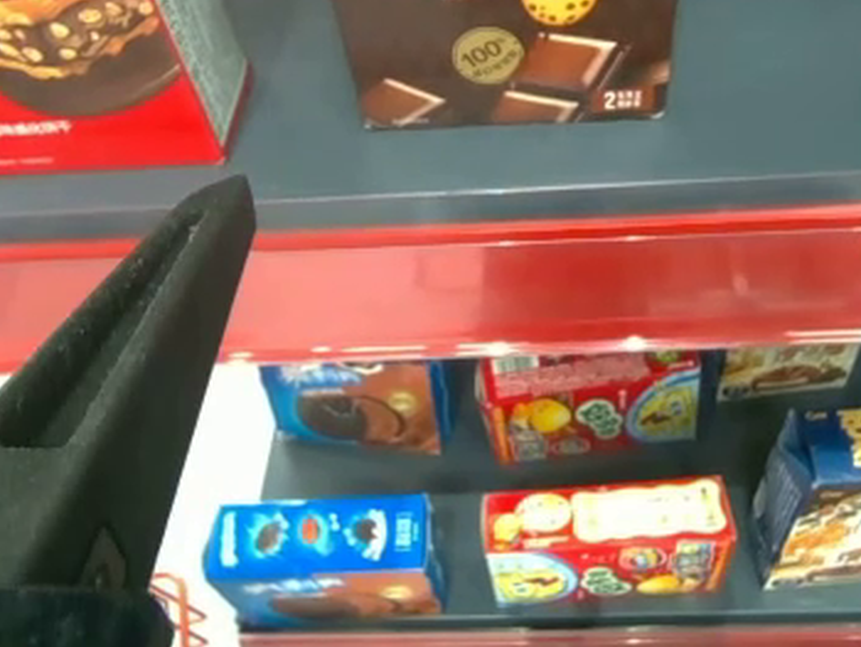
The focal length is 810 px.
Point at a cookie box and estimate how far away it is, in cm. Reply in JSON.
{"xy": [601, 542], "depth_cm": 47.9}
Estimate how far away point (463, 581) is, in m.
0.54
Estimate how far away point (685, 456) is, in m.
0.59
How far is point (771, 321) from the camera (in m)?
0.22
